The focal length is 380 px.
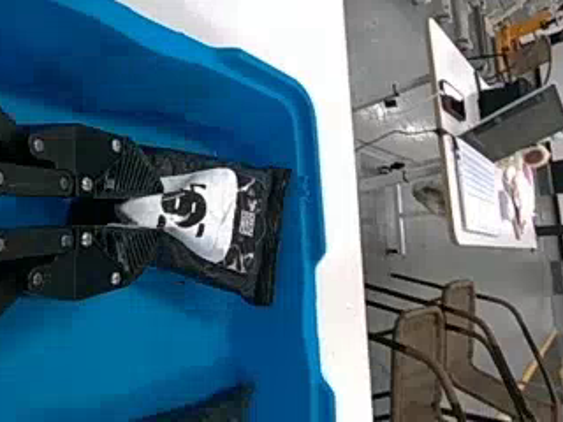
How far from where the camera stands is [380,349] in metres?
1.985

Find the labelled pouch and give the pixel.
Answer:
(206, 215)

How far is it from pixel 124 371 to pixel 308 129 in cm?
18.9

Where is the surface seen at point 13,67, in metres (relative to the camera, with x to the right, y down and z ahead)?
(-0.128, -0.069, 0.180)

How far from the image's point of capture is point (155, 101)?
23.0 cm

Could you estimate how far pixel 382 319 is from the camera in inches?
82.11

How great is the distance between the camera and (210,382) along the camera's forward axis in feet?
0.851

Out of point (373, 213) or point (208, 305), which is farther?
point (373, 213)

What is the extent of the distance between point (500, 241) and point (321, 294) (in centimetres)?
104.5

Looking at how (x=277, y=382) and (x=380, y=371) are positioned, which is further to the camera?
(x=380, y=371)

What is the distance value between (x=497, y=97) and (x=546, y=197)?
23.840 ft

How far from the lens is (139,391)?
221 mm

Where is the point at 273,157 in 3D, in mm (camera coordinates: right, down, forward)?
(-6, -38, 271)

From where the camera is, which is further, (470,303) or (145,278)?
(470,303)

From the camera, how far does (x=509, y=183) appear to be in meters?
1.396

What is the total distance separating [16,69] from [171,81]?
0.073 m

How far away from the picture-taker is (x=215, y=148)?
0.948 feet

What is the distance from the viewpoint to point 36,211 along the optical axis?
193mm
